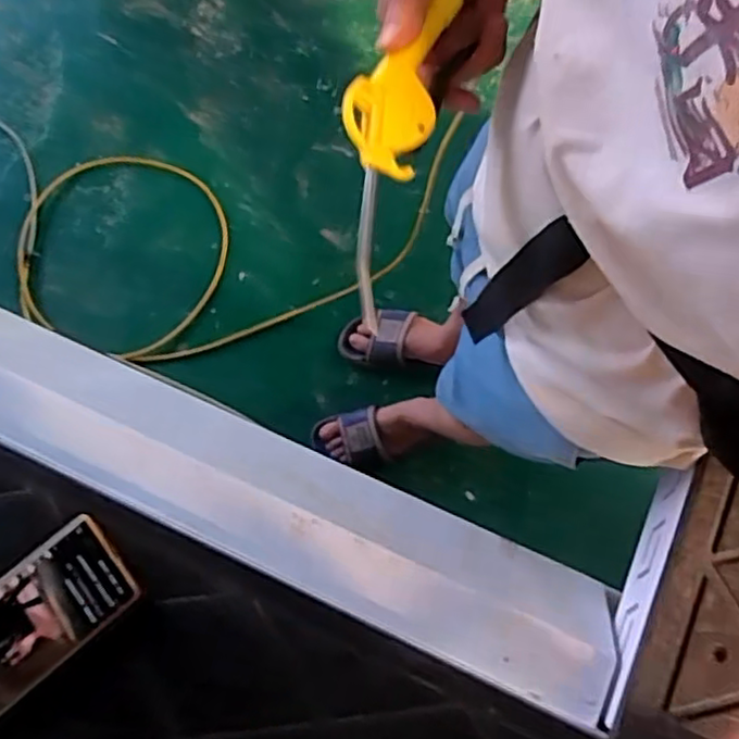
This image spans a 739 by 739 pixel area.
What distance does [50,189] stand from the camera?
1600mm

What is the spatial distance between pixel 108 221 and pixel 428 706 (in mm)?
1356

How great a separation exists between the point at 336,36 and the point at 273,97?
210 millimetres

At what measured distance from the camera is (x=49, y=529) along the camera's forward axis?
22.08 inches

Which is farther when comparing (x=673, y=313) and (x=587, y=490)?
(x=587, y=490)

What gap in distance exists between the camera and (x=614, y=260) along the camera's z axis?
34.2cm

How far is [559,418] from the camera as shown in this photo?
0.558 metres

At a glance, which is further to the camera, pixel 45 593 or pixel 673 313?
pixel 45 593

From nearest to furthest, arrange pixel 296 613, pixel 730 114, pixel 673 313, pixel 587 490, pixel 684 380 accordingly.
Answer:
pixel 730 114
pixel 673 313
pixel 684 380
pixel 296 613
pixel 587 490

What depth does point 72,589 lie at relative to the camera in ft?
1.790

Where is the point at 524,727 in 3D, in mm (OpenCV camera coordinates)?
(110, 246, 517)

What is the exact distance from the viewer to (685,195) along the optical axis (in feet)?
0.852

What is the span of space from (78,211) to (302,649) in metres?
1.331

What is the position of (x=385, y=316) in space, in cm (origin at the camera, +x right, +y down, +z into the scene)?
(3.7, -11.4, 144.6)

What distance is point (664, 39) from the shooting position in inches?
9.42

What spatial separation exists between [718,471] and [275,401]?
101.7 centimetres

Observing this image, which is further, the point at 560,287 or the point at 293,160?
the point at 293,160

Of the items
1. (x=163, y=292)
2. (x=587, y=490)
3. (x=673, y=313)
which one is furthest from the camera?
(x=163, y=292)

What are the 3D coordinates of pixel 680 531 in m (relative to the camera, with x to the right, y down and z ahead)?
(0.235, 0.119, 0.532)

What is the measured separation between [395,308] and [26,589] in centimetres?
99.1

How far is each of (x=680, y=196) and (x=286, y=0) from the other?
5.478 ft

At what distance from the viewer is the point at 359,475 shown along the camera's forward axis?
70.5 cm

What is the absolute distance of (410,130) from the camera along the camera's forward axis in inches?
16.30
